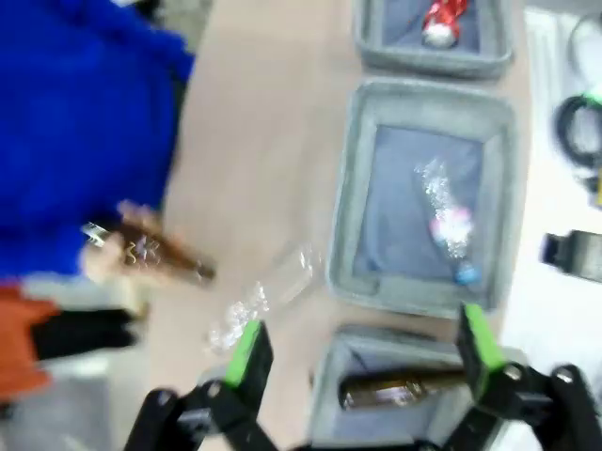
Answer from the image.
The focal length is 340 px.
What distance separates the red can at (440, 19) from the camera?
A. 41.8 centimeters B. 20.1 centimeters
A.
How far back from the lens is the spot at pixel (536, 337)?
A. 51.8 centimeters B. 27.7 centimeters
A.
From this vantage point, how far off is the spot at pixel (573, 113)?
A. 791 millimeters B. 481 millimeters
B.
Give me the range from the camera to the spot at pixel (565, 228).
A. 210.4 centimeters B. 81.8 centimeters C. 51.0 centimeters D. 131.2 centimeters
C.
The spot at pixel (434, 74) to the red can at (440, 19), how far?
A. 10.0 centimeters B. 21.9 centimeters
A.
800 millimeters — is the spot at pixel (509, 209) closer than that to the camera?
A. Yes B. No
A.
